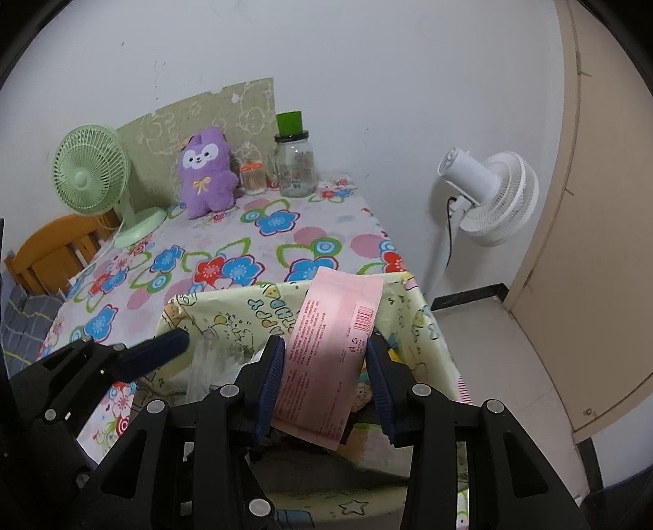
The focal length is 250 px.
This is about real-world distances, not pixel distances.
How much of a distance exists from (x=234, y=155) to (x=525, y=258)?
4.197ft

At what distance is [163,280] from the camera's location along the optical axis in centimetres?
36.0

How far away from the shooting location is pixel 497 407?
0.062 meters

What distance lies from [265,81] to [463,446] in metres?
0.704

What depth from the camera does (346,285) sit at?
136 millimetres

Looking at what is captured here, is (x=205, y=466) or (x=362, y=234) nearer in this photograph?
(x=205, y=466)

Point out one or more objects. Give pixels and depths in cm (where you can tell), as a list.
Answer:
- counter (286, 245): 39.7 cm
- glass jar (295, 171)
- green desk fan (88, 177)
- purple plush toy (208, 179): 48.3 cm
- pink soft pack (331, 347): 11.9 cm

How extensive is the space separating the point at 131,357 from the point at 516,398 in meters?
1.272

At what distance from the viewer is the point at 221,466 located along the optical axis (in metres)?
0.047

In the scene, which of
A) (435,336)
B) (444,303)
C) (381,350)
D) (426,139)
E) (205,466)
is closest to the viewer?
(205,466)

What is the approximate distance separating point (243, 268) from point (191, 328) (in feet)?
0.593

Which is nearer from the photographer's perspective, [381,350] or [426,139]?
[381,350]

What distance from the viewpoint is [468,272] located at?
1.021 metres

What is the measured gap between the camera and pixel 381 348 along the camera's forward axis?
4.21 inches

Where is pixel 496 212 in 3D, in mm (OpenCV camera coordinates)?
(423, -164, 498)

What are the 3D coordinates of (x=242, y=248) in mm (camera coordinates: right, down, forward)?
(-137, -51, 401)

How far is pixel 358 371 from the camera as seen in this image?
113 millimetres

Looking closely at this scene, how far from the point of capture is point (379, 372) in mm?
92
